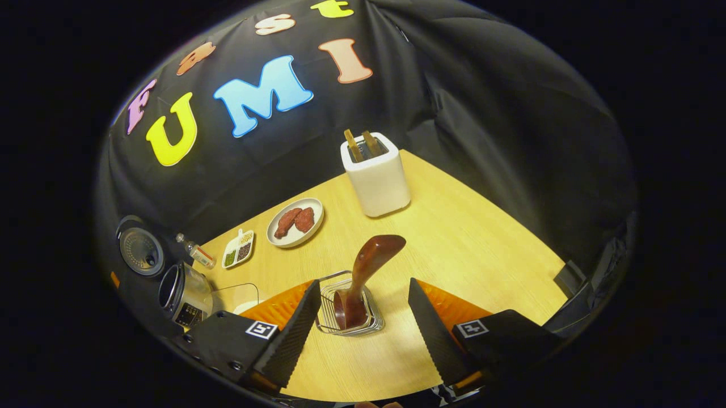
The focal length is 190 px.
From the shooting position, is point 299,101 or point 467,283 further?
point 299,101

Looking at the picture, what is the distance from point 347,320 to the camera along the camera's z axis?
0.613 feet

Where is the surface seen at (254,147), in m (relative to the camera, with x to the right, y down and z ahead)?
(-0.429, -0.277, 0.596)

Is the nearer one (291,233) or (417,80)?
(291,233)

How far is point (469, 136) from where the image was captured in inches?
24.73

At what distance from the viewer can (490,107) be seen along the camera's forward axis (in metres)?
0.47

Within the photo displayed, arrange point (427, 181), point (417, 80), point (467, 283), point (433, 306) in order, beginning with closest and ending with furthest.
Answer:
point (433, 306), point (467, 283), point (427, 181), point (417, 80)

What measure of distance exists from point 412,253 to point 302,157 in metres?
0.60

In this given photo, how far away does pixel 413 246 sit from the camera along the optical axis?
33.7cm

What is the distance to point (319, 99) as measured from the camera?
0.60 meters

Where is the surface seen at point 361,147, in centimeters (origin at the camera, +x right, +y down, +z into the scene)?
(-0.2, -17.4, 43.5)

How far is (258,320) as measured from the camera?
7.2 cm

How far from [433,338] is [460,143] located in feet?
2.68

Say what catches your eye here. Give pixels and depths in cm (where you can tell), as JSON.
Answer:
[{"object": "white toaster", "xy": [376, 173], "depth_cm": 34.4}, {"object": "dark brown wooden spoon", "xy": [366, 271], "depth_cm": 15.0}, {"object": "small wire chopstick holder", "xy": [349, 311]}]

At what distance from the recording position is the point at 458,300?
0.315ft

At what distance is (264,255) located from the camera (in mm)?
467

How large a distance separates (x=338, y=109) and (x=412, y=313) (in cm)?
79.3

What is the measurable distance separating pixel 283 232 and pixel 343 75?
744mm
